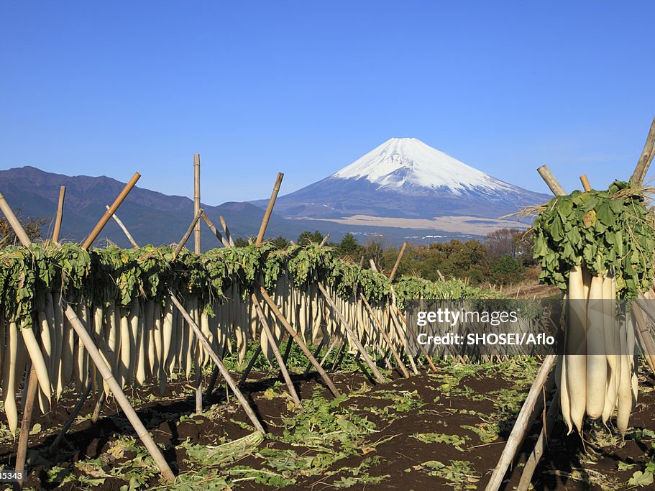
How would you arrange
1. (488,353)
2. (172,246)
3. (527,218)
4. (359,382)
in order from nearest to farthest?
(527,218) → (172,246) → (359,382) → (488,353)

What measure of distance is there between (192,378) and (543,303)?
9.96m

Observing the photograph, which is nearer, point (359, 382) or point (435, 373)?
point (359, 382)

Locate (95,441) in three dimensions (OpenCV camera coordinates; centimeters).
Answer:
(-260, 221, 697)

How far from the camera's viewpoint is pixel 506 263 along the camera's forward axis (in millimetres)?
55885

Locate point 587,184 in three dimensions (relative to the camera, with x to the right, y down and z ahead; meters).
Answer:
(2.00, -0.47, 4.73)

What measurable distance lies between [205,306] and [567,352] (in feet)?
15.5

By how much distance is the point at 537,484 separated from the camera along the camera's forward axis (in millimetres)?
5798

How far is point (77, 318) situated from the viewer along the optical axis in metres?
5.69

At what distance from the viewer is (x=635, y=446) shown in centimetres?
690

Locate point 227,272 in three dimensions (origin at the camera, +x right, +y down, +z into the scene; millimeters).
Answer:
(-1321, 353, 8179)

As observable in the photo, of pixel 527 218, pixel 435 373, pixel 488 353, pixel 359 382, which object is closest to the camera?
pixel 527 218

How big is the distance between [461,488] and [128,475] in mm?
3263

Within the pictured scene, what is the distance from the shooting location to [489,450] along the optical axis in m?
7.07

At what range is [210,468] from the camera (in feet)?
21.8

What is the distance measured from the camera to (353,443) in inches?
299

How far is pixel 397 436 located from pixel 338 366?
5.92 meters

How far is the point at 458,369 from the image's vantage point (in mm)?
14279

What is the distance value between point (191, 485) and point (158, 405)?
130 inches

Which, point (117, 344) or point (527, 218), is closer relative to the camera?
point (527, 218)

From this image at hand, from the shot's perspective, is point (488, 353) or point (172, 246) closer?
point (172, 246)

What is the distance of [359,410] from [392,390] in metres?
1.88

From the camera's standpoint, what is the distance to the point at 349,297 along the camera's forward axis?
12.7 metres
